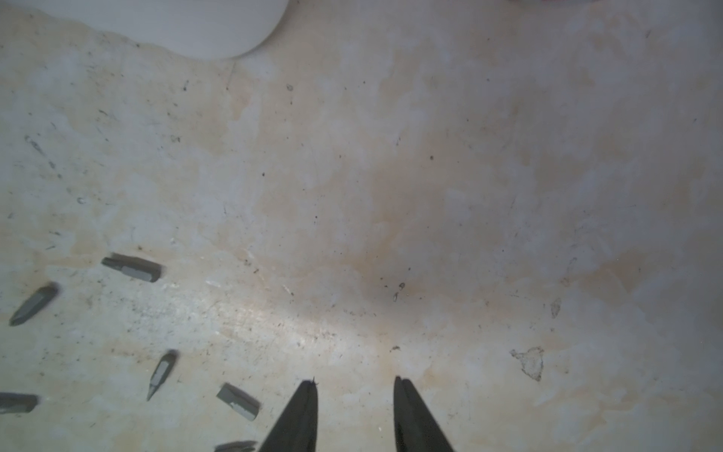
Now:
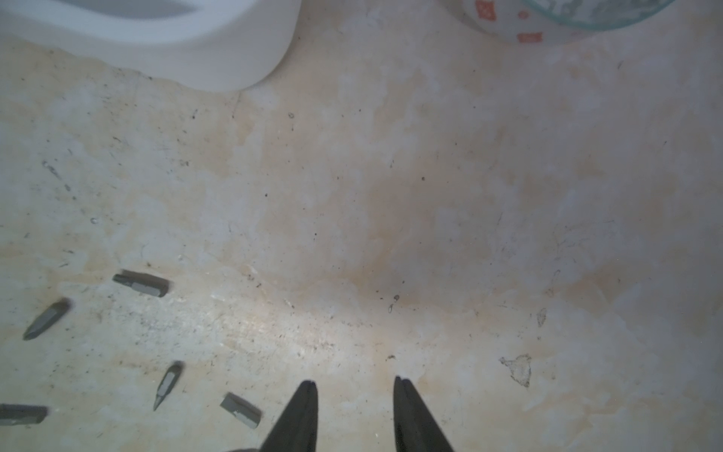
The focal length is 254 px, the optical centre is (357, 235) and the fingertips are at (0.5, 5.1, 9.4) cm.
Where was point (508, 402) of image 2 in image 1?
[518, 397]
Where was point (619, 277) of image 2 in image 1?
[639, 265]
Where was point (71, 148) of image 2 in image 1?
[55, 122]
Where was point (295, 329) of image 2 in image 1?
[294, 317]
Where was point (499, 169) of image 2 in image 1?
[514, 148]
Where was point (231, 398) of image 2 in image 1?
[228, 389]
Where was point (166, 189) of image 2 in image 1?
[156, 167]
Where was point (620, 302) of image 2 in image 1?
[640, 292]
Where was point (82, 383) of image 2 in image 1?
[73, 371]
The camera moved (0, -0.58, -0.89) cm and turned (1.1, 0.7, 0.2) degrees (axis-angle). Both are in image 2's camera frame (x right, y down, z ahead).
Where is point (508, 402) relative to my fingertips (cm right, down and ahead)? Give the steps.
In image 1: (518, 397)
Lens distortion: small
Corrected for the turn = (518, 397) rotated by (-1.1, -0.7, -0.2) degrees = (516, 402)
Parallax in x = 516 - 508 = 8 px, too small to triangulate
Estimated depth: about 17.4 cm
Right of the camera: about 10.4 cm
Down from the camera: about 10.7 cm
Offset = (right, down, depth) - fingertips = (10.4, 10.7, 17.4) - (0.5, 5.1, 9.4) = (9.9, 5.6, 8.0) cm
Between the fingers? no
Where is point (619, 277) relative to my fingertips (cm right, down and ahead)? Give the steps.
In image 1: (639, 265)
Lens distortion: small
Corrected for the turn = (639, 265) rotated by (-1.1, -0.7, -0.2) degrees = (633, 269)
Parallax in x = 633 - 619 = 14 px
Pixels from centre = 633 - 357 = 276 px
Depth = (focal length * move right - pixels from centre * move ahead) / parallax = (254 * 0 - 276 * (-0.89)) / 14 = (0 - (-245.64)) / 14 = 245.64 / 14 = 17.5 cm
Right of the camera: about 18.2 cm
Down from the camera: about 2.6 cm
Offset = (right, down, depth) - fingertips = (18.2, 2.6, 17.5) - (0.5, 5.1, 9.4) = (17.7, -2.5, 8.1) cm
Between the fingers? no
